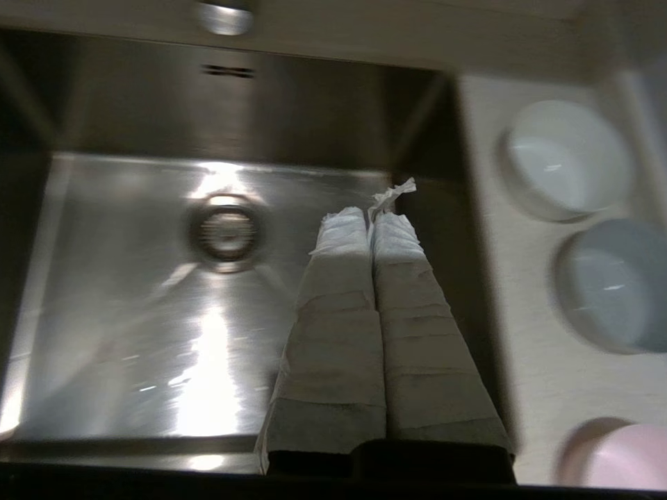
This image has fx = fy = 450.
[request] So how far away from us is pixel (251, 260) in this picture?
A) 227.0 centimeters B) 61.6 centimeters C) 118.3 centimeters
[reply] B
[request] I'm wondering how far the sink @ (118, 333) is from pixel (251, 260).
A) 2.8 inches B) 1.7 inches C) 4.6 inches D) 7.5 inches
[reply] D
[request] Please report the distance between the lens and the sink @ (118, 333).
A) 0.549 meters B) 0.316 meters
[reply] A
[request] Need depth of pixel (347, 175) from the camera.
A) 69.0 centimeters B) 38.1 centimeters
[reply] A
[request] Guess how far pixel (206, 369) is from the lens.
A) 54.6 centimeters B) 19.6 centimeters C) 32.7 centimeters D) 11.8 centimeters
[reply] A
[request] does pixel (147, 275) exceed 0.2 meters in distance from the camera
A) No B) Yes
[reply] B
